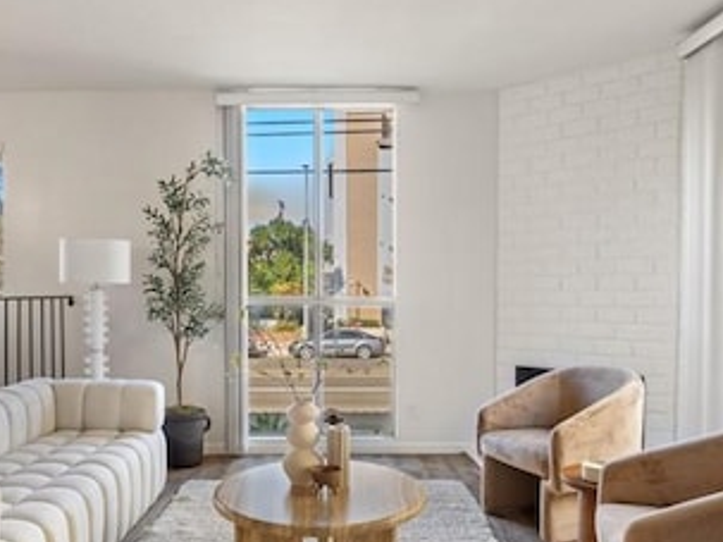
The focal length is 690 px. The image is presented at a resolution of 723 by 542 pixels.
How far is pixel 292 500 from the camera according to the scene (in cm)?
261

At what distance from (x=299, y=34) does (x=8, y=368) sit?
2.94 meters

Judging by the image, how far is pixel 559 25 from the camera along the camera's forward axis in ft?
12.4

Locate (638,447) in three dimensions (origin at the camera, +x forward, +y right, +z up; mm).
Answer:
(3388, 1349, -868)

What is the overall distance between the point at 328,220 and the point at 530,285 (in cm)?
152

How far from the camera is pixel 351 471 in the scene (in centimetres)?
299

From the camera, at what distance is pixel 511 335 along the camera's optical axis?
4.86 metres

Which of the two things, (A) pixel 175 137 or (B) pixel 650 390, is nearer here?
(B) pixel 650 390

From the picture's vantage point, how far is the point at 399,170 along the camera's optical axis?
16.5 feet

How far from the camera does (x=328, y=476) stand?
2706mm

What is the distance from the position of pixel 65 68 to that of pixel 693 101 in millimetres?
3774

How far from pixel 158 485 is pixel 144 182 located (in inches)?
88.3

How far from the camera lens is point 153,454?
3.60 metres

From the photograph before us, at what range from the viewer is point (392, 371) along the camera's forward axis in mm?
5040

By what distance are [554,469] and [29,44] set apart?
11.9 feet

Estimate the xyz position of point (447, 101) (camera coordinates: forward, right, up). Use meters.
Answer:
(5.03, 0.61, 1.20)

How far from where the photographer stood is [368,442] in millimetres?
5001

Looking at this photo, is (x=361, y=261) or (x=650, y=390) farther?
(x=361, y=261)

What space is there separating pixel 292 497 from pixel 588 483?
117 cm

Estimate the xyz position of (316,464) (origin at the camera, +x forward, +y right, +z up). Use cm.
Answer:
(272, -18, -77)
